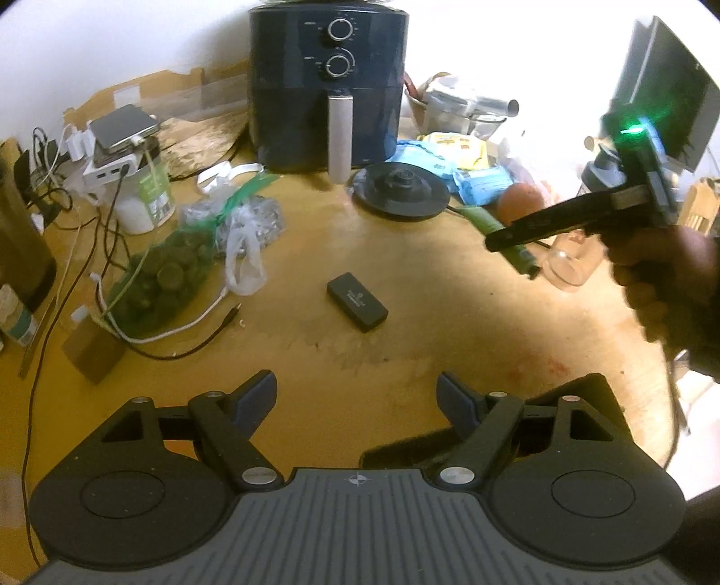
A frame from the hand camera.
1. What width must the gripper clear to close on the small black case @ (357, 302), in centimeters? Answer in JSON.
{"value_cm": 3.7}
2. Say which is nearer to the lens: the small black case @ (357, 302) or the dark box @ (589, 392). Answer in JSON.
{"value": "dark box"}
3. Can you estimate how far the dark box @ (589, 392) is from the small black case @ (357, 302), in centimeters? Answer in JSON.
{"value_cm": 26.0}
